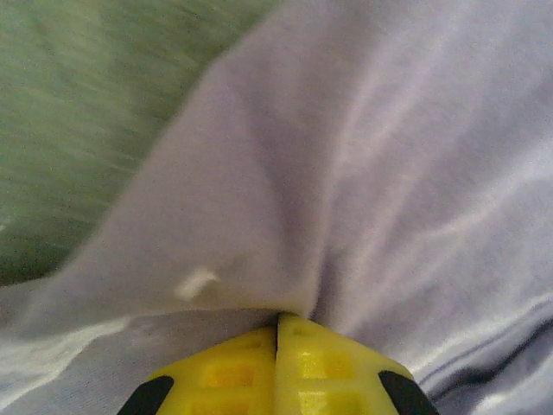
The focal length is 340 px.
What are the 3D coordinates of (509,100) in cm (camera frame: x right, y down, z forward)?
(5.9, -2.7, 8.4)

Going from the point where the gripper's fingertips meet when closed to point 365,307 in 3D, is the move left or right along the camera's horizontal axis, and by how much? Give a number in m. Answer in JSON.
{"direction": "right", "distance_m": 0.027}

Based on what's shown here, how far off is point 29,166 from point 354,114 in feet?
0.226

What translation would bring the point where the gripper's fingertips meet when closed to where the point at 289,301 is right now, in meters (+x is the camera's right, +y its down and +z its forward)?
(0.004, -0.009, 0.000)

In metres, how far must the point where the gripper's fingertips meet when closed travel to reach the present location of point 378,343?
0.037

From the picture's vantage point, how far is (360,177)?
0.274 ft

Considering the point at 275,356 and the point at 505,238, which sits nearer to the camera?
the point at 275,356

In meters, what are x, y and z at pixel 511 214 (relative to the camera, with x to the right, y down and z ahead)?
(0.071, 0.002, 0.100)

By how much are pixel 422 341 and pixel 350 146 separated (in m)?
0.075

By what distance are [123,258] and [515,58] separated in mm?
104

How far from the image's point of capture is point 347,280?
96 mm

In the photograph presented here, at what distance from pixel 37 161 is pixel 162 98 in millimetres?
28

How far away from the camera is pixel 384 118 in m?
0.079

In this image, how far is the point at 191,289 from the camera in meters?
0.086

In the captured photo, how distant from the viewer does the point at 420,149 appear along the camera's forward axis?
0.084 meters

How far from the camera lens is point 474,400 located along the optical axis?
13.5 cm

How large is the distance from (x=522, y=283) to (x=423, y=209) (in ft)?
0.175

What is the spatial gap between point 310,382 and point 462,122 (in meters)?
0.070

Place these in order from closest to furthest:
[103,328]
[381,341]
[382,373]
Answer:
[382,373], [103,328], [381,341]

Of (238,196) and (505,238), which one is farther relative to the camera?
(505,238)

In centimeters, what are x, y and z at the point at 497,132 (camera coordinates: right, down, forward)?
(5.8, -2.0, 8.7)

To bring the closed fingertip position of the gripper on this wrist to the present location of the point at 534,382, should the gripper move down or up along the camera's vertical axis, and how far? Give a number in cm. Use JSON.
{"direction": "down", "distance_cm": 3.7}

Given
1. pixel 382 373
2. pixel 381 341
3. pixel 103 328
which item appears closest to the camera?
pixel 382 373

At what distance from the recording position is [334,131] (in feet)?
0.255

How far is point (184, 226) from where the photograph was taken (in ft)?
0.258

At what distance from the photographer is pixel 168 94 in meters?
0.067

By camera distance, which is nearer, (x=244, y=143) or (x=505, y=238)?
(x=244, y=143)
